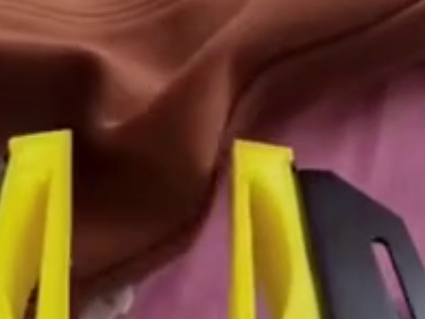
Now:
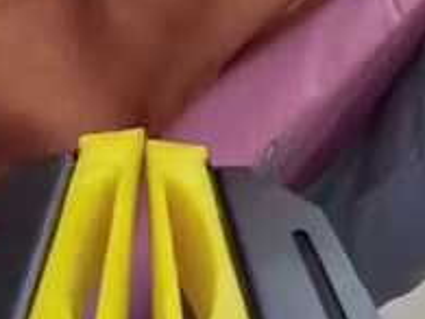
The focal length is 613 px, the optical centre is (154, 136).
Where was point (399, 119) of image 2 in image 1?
out of view
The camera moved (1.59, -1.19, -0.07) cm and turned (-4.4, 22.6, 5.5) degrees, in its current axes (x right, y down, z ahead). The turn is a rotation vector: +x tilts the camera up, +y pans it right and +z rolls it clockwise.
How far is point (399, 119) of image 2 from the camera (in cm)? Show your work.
Match in image 1: out of view, so can't triangulate
Depth ~ 51.8 cm
